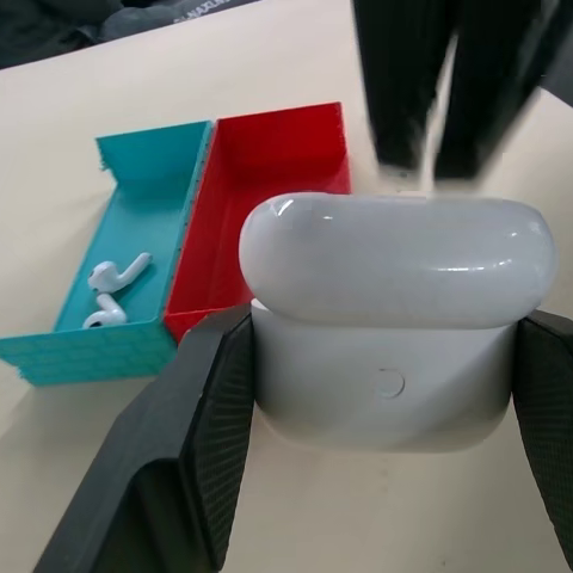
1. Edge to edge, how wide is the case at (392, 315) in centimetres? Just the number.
4.8
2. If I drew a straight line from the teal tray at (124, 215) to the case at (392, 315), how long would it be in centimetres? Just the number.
33.2
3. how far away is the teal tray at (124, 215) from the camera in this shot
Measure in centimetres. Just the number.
35.4
